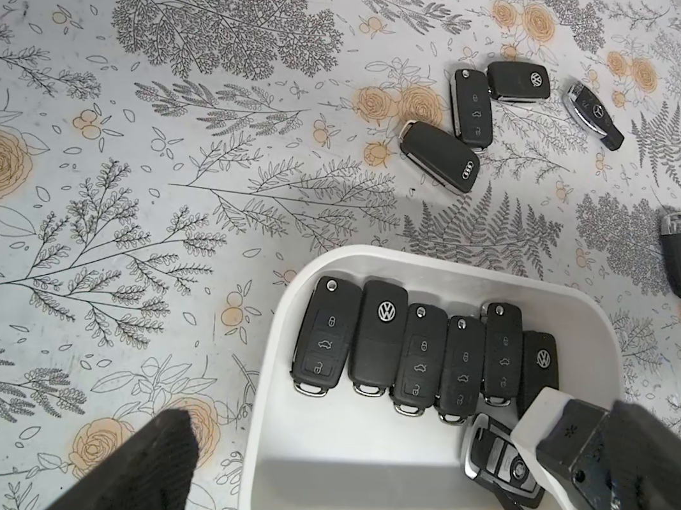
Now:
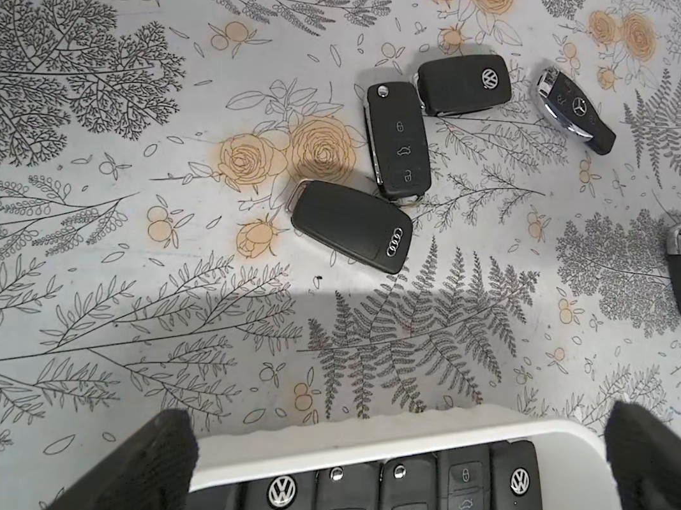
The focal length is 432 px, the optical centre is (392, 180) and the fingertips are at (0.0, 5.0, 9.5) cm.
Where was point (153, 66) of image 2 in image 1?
[325, 35]
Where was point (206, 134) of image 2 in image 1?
[352, 82]
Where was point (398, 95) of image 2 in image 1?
[475, 77]
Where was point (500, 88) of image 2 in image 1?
[543, 87]
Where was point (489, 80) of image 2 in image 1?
[535, 80]
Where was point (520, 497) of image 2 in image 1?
[543, 370]
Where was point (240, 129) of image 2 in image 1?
[372, 83]
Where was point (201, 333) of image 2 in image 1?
[338, 205]
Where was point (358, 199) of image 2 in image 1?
[445, 137]
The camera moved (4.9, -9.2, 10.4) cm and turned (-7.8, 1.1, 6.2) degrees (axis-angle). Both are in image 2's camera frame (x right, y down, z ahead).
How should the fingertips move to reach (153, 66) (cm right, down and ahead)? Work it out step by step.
Same point in image 1: (325, 35)
Lens distortion: small
Without the rotation = (325, 35) rotated by (7.8, -1.1, -6.2) degrees = (293, -25)
Shift in x = 293 - 153 = 140 px
Pixels from centre = 293 - 392 = -99 px
Depth = (focal length * move right - pixels from centre * move ahead) / shift = (432 * 4.9 - (-99) * 10.4) / 140 = (2116.8 - (-1029.6)) / 140 = 3146.4 / 140 = 22.5 cm
Right of the camera ~ -12.5 cm
Down from the camera ~ -5.6 cm
Offset = (right, down, depth) - fingertips = (-12.5, -5.6, 22.5) - (0.0, 5.0, 9.5) = (-12.5, -10.6, 13.0) cm
Between the fingers? no
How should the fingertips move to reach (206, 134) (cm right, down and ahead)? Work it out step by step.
Same point in image 1: (352, 82)
Lens distortion: small
Without the rotation = (352, 82) rotated by (7.8, -1.1, -6.2) degrees = (328, 23)
Shift in x = 328 - 206 = 122 px
Pixels from centre = 328 - 392 = -64 px
Depth = (focal length * move right - pixels from centre * move ahead) / shift = (432 * 4.9 - (-64) * 10.4) / 122 = (2116.8 - (-665.6)) / 122 = 2782.4 / 122 = 22.8 cm
Right of the camera = (x - centre x) * depth / focal length = (206 - 392) * 22.8 / 432 = -9.8 cm
Down from the camera = (y - centre y) * depth / focal length = (134 - 180) * 22.8 / 432 = -2.4 cm
Offset = (right, down, depth) - fingertips = (-9.8, -2.4, 22.8) - (0.0, 5.0, 9.5) = (-9.8, -7.4, 13.3) cm
Between the fingers? no
